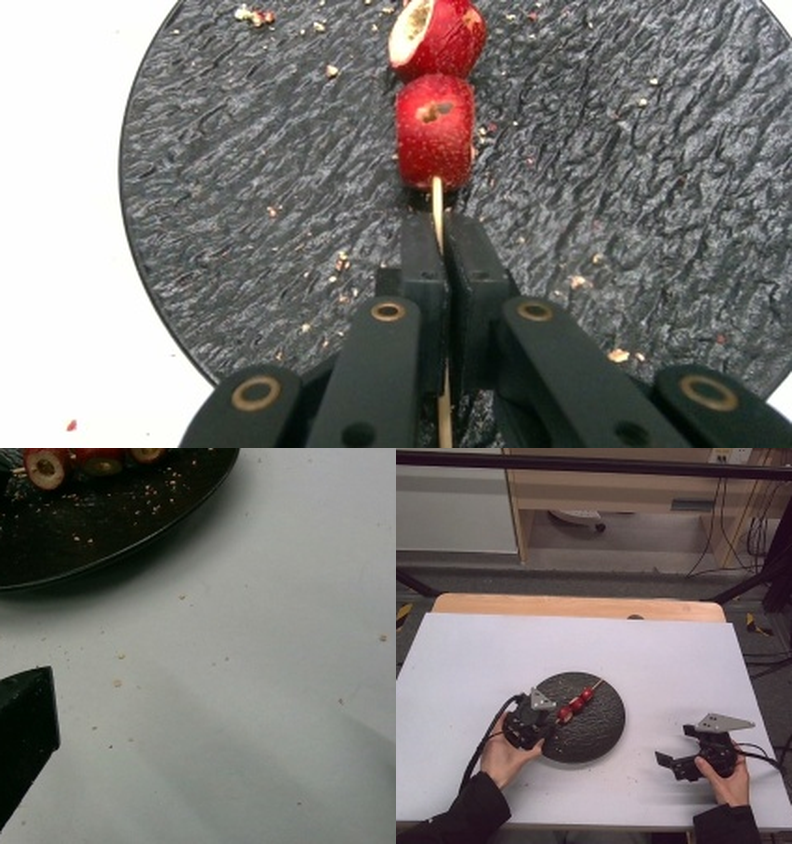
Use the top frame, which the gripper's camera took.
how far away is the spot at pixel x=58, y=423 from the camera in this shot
about 4.5 inches
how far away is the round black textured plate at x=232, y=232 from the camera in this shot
about 4.5 inches
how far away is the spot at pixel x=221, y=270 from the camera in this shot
about 4.3 inches
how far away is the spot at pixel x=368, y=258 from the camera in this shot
about 4.6 inches
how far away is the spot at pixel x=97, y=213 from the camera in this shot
about 5.3 inches
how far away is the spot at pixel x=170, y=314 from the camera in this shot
about 3.9 inches
